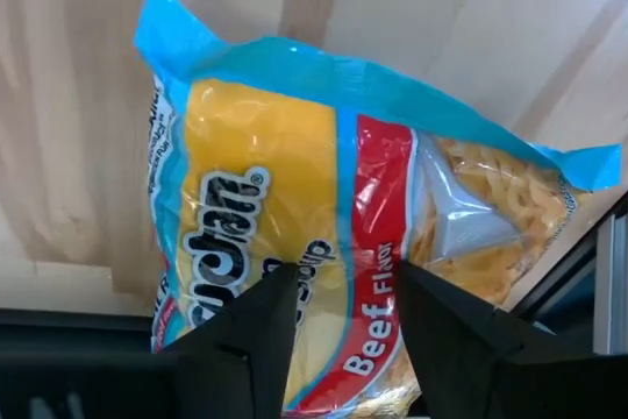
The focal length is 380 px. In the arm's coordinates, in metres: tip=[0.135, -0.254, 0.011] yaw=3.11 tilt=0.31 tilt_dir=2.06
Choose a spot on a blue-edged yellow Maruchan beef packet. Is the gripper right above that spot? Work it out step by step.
Blue-edged yellow Maruchan beef packet: pixel (329, 221)
Spot straight below the gripper: (343, 278)
Error right in the picture ≈ -0.006 m
Error up in the picture ≈ 0.026 m
Picture right, in the arm's axes = (cos(yaw), sin(yaw)) = (cos(3.11), sin(3.11)) = (-1.000, 0.032)
Picture up, in the arm's axes = (-sin(yaw), cos(yaw)) = (-0.032, -1.000)
Move = error right * picture right + error up * picture up = -0.006 * (-1.000, 0.032) + 0.026 * (-0.032, -1.000) = (0.005, -0.026) m
Goal = tip + move = (0.135, -0.254) + (0.005, -0.026) = (0.140, -0.280) m
Length of the move = sqrt(0.005^2 + (-0.026)^2) = 0.026 m
Lined up (within 0.02 m)? 0.026 >= 0.02, so no
